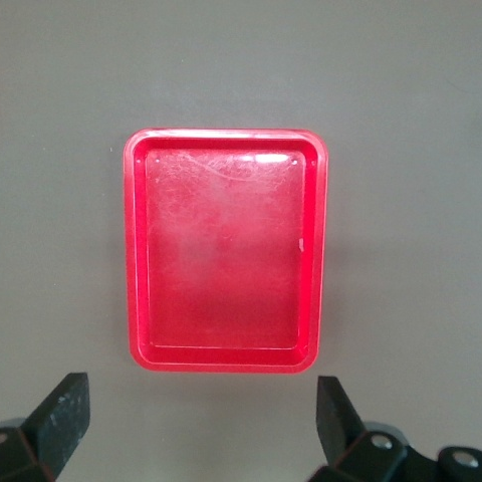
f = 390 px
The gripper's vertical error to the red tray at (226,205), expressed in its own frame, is 6.7 centimeters up.
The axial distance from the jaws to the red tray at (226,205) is 38.4 centimeters.
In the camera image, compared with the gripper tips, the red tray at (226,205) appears higher.
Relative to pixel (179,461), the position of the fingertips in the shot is higher.
